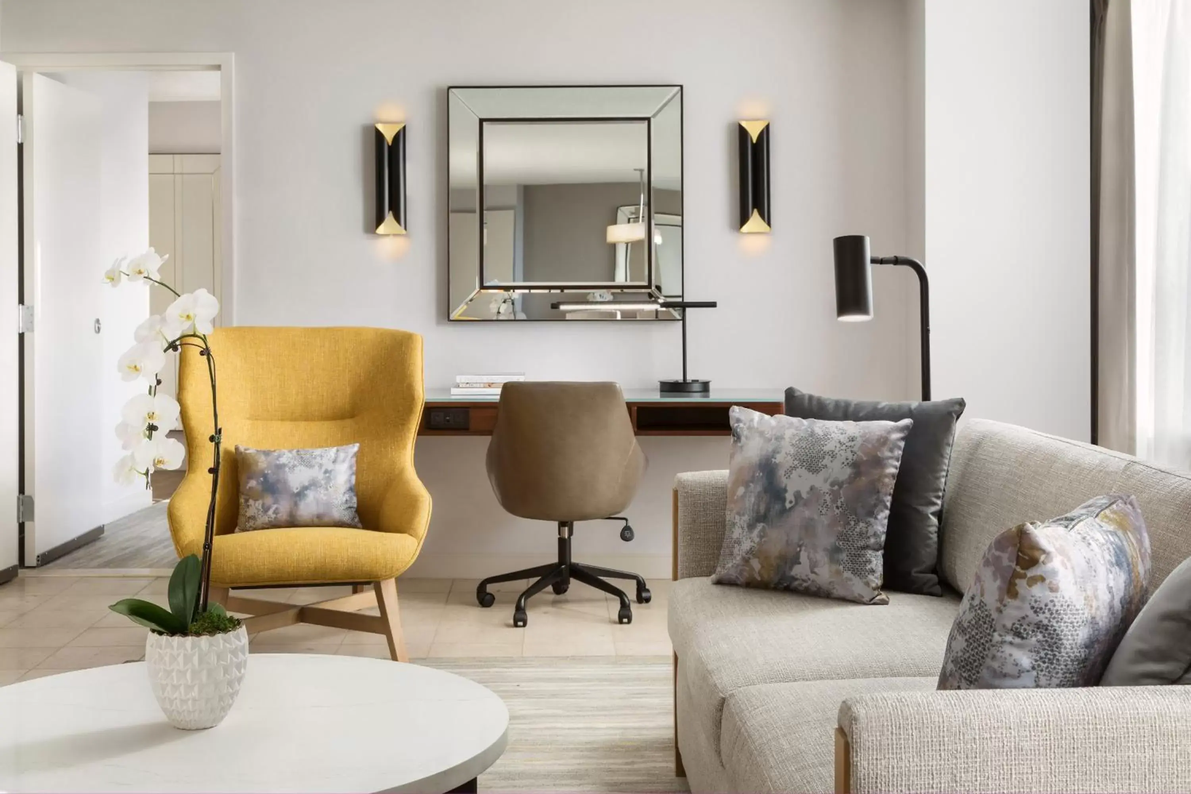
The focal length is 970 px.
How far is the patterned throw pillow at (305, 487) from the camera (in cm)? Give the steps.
Endpoints: (238, 489), (356, 489)
True size ≈ 35.2 cm
Apparent size = 356 − 238 = 118 px
Distance from the camera = focal length × true size / apparent size = 970 × 35.2 / 118 = 289.4 cm
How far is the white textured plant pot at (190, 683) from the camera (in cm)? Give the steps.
Endpoints: (195, 635), (195, 730)
True size ≈ 13.3 cm
Apparent size = 730 − 635 = 95 px
Distance from the camera = focal length × true size / apparent size = 970 × 13.3 / 95 = 135.8 cm
